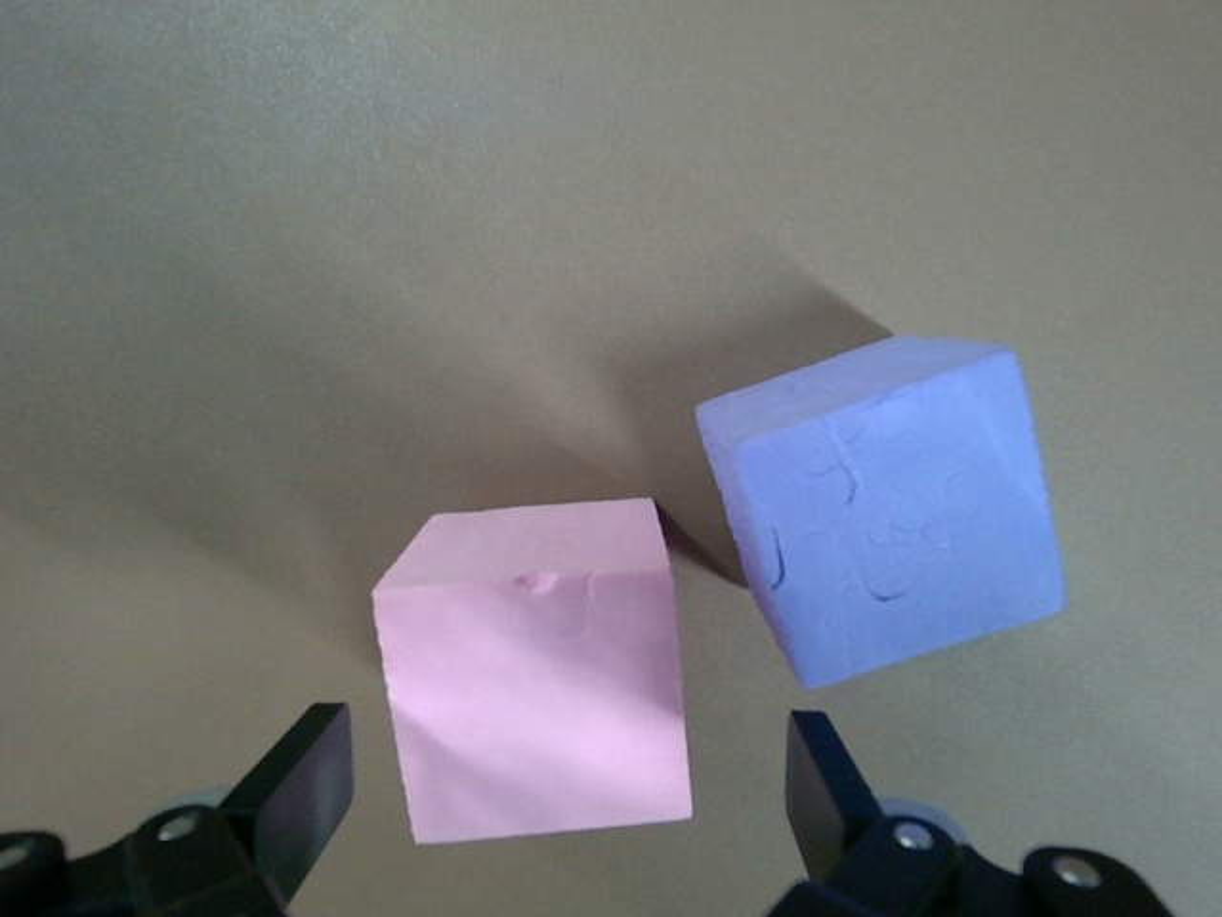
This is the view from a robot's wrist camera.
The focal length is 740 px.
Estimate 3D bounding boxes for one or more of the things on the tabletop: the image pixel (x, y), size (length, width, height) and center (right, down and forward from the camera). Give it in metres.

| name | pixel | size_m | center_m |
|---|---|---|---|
| blue cube | [886, 501] | [0.062, 0.059, 0.061] | [0.057, 0.008, 0.179] |
| pink cube | [531, 654] | [0.060, 0.059, 0.063] | [-0.016, 0.045, 0.183] |

